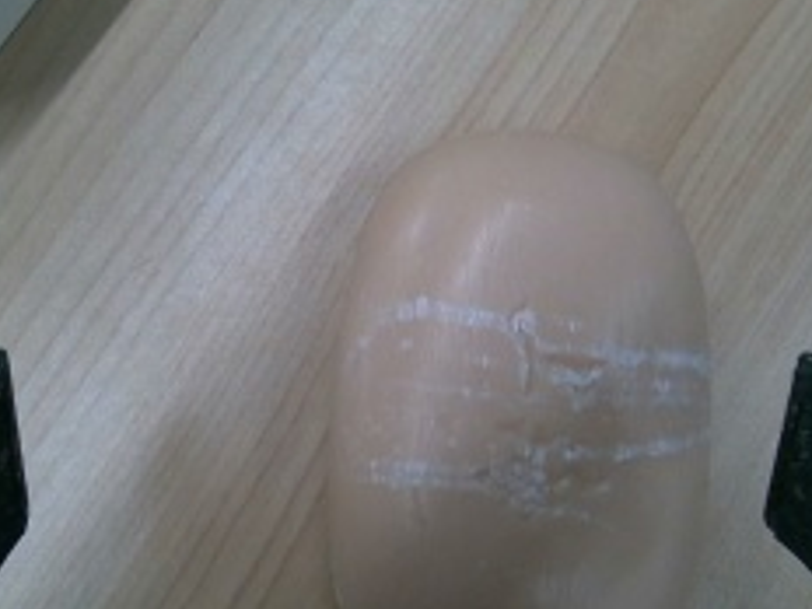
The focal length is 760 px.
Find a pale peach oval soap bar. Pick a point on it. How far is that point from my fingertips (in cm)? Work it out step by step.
Where the fingertips would meet: at (384, 407), depth ≈ 11.2 cm
Pale peach oval soap bar: at (519, 418), depth ≈ 10.8 cm
Ahead = object depth − fingertip depth = 10.8 − 11.2 = -0.4 cm
Right of the fingertips ≈ 1.9 cm
Down from the fingertips ≈ 0.1 cm
Distance = √(ahead² + right² + down²) = √((-0.4)² + 1.9² + 0.1²) = 1.9 cm
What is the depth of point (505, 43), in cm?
14.2
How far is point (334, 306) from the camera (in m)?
0.137
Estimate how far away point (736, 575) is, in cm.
13.2
